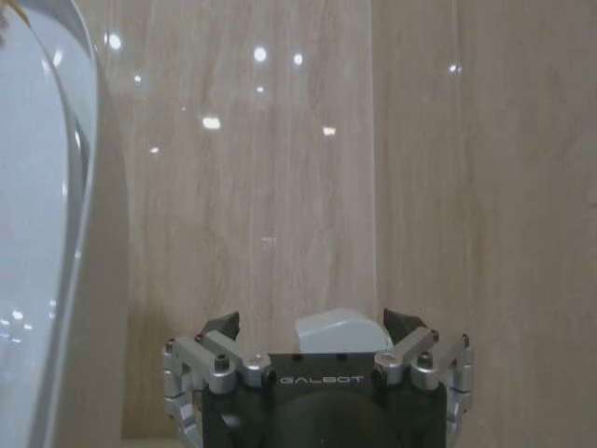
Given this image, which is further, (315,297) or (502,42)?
(315,297)

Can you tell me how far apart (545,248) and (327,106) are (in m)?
0.385

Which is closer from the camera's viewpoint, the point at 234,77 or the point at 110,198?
the point at 110,198

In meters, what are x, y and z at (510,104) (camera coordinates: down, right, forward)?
(-0.065, 0.144, 0.210)

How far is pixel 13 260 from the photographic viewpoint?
15.3 cm

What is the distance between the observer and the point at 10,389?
126 millimetres

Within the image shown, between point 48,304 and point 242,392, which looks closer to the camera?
point 242,392

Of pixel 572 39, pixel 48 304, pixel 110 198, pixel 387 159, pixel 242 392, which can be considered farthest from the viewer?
pixel 387 159

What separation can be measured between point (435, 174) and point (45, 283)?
0.315 m

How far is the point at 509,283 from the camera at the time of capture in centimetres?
20.7

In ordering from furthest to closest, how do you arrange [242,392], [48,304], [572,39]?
[572,39], [48,304], [242,392]

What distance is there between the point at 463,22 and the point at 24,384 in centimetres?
35.1

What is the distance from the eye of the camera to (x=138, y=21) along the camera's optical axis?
0.517 metres

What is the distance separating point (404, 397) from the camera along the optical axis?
0.116 m

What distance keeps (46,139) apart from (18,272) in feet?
0.249

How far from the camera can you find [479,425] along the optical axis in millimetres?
232

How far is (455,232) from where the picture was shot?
0.271 metres

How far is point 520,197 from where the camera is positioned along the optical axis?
0.653 feet

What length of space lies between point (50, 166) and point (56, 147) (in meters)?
0.013

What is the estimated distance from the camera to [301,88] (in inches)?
20.29

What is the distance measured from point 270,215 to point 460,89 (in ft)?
0.957

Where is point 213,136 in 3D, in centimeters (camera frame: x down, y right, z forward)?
(-11.4, -14.8, 49.3)

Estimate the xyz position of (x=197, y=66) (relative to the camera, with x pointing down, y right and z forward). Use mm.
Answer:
(-208, -181, 513)
